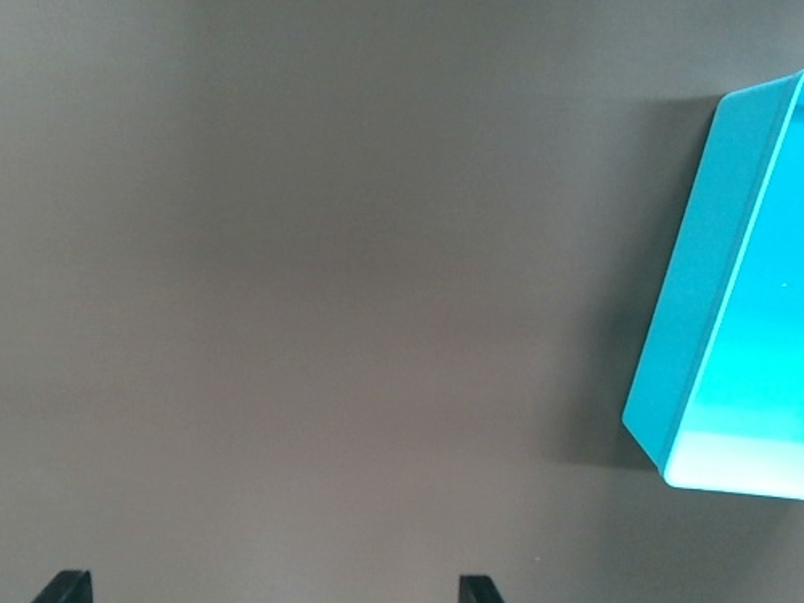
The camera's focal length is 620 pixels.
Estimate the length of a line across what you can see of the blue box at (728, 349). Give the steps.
True size ≈ 32.0 cm
Opposite edges: (728, 95), (728, 491)
Size in pixels = 491 − 95 = 396 px
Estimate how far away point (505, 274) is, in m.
0.554
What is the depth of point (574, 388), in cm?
59.1
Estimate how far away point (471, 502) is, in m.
0.631
